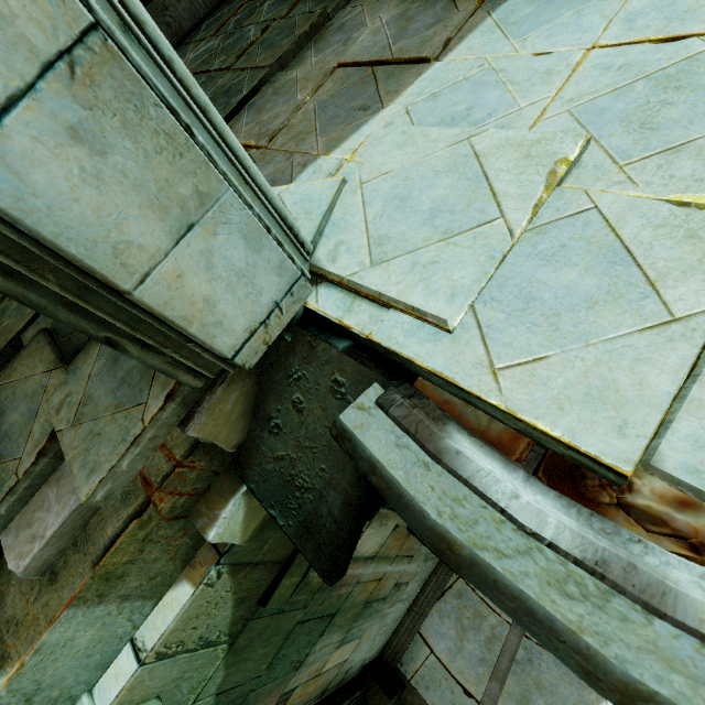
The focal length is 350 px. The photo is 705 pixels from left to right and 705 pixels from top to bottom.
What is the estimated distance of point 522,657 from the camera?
6602mm

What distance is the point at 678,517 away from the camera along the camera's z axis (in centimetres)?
88

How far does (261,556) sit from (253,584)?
282mm

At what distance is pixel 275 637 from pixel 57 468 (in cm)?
260

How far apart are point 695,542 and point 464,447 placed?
0.56 m

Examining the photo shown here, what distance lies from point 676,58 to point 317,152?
173cm

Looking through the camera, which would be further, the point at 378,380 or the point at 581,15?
the point at 581,15

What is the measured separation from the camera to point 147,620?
7.33 feet

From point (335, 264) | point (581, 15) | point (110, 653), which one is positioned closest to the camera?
point (335, 264)

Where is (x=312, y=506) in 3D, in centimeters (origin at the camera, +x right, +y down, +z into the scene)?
(-19, 73, 167)

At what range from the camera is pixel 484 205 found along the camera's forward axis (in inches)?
54.4

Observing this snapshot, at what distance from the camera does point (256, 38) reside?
3613 mm

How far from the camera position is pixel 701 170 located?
1158mm

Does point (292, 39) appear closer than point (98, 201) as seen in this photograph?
No

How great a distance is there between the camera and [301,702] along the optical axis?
482 centimetres

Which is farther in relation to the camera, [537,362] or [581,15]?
[581,15]

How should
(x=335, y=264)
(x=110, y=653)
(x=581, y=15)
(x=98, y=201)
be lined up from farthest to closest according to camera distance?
(x=110, y=653)
(x=581, y=15)
(x=335, y=264)
(x=98, y=201)

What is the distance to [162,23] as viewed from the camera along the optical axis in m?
4.81

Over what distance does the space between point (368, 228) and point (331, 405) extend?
82cm

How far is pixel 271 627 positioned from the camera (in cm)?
319

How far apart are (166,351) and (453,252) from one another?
1.14m

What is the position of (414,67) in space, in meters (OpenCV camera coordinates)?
(0.40, -1.84, 2.28)

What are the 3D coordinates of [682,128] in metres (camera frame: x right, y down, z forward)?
(1.18, -0.80, 1.26)
